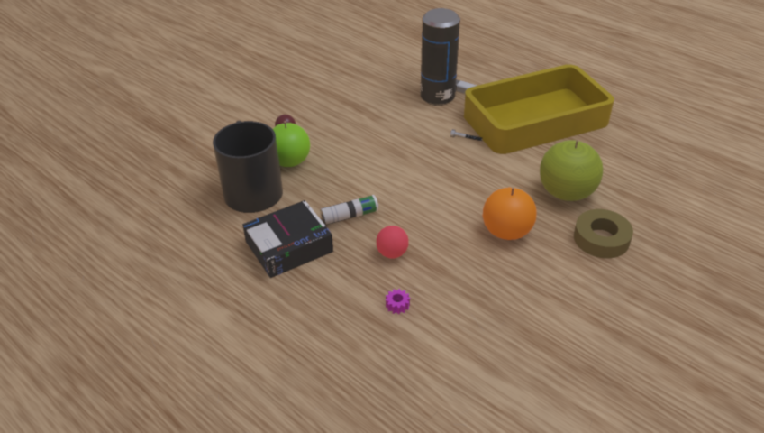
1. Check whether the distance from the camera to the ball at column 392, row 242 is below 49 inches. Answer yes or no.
Yes.
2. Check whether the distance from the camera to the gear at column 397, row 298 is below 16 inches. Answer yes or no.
No.
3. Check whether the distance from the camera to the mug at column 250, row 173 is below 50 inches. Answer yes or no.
Yes.
